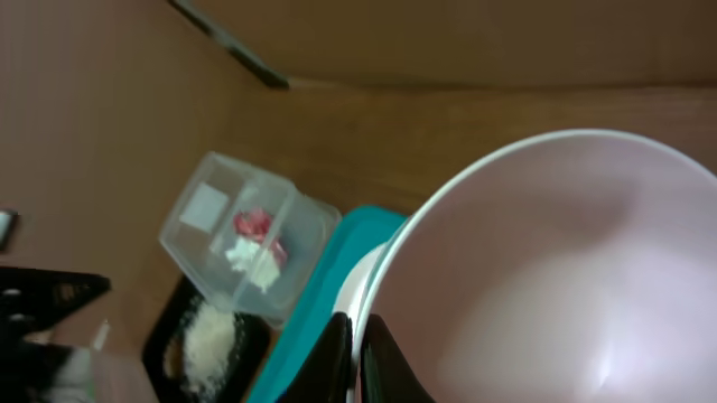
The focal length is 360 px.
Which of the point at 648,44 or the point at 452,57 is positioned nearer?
the point at 648,44

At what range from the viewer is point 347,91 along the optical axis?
0.688 metres

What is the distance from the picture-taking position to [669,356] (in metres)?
0.124

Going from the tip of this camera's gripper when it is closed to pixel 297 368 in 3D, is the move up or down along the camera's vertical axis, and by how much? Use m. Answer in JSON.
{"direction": "down", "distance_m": 0.181}

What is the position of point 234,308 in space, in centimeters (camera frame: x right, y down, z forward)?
(-14.6, 13.1, 43.6)

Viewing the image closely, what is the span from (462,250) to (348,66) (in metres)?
0.579

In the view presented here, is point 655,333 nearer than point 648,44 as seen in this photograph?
Yes

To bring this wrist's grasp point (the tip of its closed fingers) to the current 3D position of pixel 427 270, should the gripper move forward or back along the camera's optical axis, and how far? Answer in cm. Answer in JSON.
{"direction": "forward", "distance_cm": 2.7}

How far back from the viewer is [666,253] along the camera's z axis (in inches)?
4.79

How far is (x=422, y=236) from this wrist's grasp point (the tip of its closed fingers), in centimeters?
3.8

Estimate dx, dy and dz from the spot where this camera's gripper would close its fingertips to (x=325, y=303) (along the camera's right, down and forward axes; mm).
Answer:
(-40, 104, 387)

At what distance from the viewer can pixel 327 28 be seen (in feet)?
1.832

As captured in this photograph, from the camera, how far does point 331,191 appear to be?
0.584 m

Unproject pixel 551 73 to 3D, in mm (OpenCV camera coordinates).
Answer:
(220, -142, 405)

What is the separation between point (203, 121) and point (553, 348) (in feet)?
3.299

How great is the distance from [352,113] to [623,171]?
56.2 cm

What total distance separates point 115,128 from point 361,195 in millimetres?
668

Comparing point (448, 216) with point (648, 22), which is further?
point (648, 22)

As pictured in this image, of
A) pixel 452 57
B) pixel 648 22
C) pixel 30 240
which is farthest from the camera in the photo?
pixel 30 240

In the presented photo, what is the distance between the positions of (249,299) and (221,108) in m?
0.689

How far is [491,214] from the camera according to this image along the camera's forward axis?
124 mm

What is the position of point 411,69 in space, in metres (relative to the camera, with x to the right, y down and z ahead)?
(0.084, -0.194, 0.544)

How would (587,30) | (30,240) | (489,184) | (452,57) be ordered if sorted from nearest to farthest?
1. (489,184)
2. (587,30)
3. (452,57)
4. (30,240)

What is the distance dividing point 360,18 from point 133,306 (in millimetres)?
818

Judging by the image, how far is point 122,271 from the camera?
920 millimetres

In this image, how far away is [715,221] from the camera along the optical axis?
10.8 centimetres

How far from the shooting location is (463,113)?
0.486 meters
